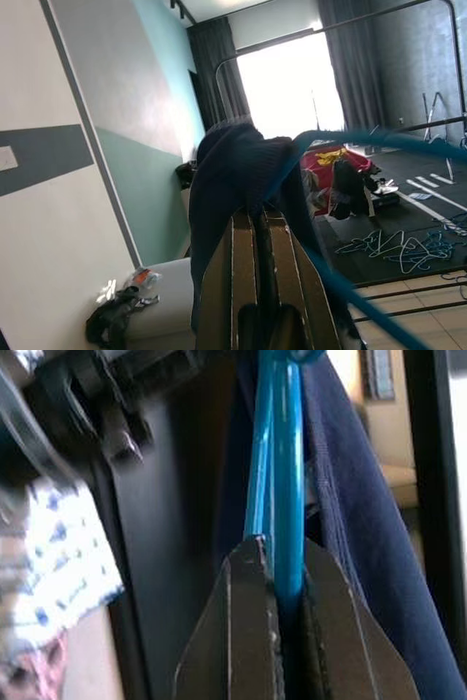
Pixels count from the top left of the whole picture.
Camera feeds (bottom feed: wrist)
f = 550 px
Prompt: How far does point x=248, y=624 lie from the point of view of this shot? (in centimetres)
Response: roughly 7.5 cm

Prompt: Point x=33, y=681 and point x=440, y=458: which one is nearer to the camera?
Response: point x=33, y=681

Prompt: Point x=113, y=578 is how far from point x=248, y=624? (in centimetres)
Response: roughly 88.9 cm

